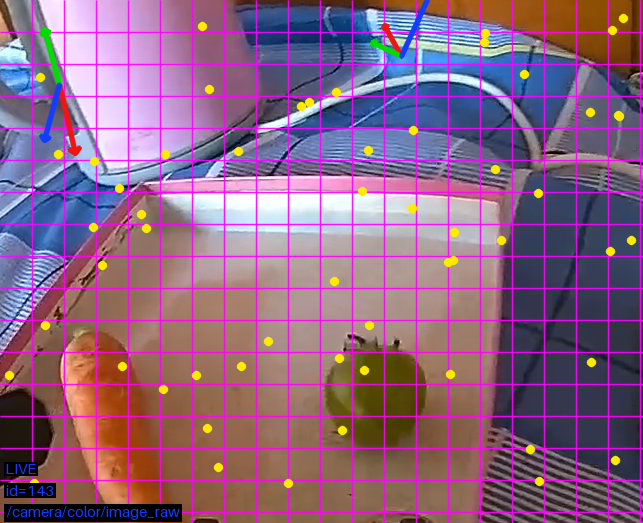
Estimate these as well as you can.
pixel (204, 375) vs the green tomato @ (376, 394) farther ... Pixel (204, 375)
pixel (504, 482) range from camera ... 0.177m
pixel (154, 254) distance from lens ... 0.299m
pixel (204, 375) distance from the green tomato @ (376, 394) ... 0.079m
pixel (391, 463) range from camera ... 0.185m
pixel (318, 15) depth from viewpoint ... 0.466m
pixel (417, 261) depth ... 0.261m
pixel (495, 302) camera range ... 0.197m
